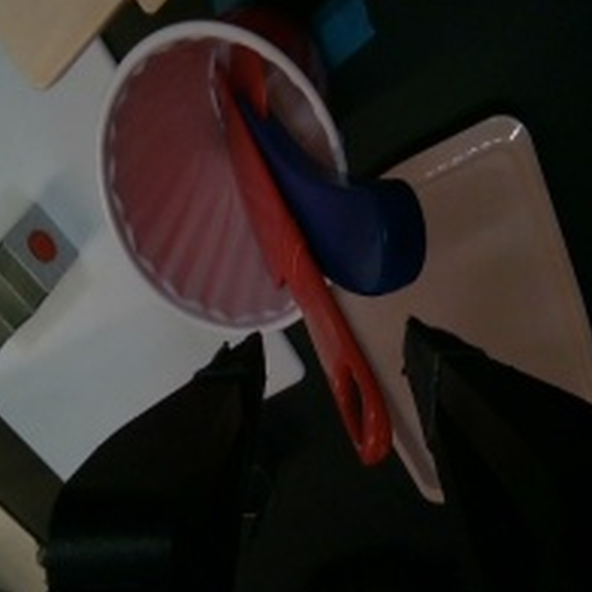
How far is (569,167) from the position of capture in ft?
0.835

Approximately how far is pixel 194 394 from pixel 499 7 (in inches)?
8.27

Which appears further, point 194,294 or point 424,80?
point 424,80

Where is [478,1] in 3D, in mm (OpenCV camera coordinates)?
(89, -107, 225)

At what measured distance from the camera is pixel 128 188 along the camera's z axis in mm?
200

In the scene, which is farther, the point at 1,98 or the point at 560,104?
the point at 1,98

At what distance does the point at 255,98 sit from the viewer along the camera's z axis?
8.75 inches

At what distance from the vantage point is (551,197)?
0.263 m

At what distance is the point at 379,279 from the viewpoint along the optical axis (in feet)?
0.427

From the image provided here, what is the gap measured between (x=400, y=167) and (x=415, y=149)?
11 mm

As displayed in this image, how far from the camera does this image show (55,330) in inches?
14.06

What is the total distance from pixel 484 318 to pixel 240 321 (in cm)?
17.5

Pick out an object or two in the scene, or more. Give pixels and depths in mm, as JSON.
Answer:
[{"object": "pink plate", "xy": [496, 246], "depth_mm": 280}, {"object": "red cup", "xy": [182, 197], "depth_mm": 232}, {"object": "blue knife", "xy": [351, 222], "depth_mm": 140}, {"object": "red knife", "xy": [315, 288], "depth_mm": 160}]

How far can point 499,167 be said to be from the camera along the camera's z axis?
25.8 centimetres

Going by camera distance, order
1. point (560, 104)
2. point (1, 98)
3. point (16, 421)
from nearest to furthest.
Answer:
point (560, 104)
point (1, 98)
point (16, 421)

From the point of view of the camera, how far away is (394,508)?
1.307ft

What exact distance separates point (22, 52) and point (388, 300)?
22.1 cm

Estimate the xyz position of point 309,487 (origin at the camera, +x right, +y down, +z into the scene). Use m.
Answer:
(0.012, 0.122, 0.401)
